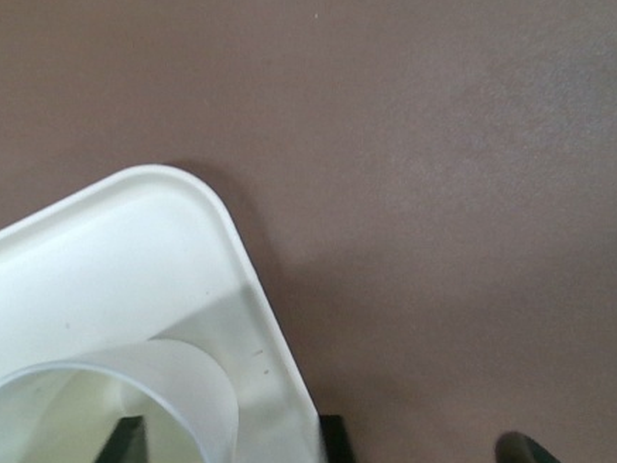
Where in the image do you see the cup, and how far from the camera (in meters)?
178,380, 0.160m
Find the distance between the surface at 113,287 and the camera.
Approximately 0.212m.
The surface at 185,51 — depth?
Approximately 0.215m.
